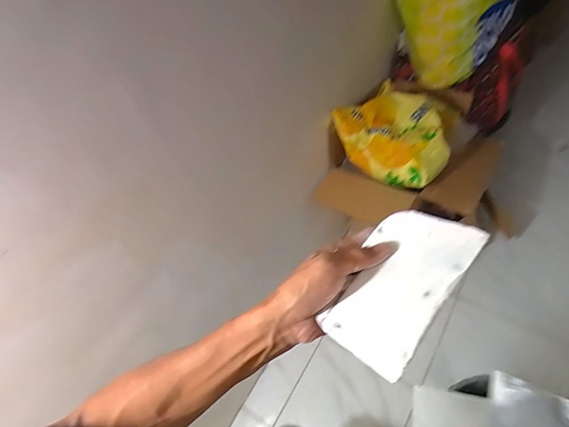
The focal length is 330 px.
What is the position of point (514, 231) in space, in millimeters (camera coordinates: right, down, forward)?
(931, 73, 1336)

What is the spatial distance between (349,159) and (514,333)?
868 mm

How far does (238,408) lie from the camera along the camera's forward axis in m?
1.201

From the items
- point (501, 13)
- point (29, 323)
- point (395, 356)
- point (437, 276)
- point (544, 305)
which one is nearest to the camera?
point (395, 356)

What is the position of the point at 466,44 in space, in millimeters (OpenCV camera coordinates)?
(624, -580, 1131)

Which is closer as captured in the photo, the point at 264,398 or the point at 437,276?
the point at 437,276

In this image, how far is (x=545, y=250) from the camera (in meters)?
1.303

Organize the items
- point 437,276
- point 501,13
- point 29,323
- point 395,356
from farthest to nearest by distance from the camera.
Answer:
point 501,13
point 29,323
point 437,276
point 395,356

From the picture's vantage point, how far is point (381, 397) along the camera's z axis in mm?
1172

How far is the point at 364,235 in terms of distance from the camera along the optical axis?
1.095 feet

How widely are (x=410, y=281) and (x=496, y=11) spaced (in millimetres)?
1231

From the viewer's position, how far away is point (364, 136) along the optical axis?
1.096m

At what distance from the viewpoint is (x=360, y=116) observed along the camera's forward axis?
43.23 inches

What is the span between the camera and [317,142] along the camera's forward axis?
1062 mm

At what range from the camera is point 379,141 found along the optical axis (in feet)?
3.493

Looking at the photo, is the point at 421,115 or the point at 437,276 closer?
the point at 437,276

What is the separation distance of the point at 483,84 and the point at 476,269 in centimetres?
71.1

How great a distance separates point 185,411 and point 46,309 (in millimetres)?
393

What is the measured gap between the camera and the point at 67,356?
1.989ft

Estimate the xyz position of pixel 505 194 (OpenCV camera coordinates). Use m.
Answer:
(0.925, -0.080, 1.381)

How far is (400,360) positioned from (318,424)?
1166 mm

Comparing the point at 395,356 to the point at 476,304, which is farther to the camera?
the point at 476,304

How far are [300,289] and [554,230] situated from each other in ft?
4.905
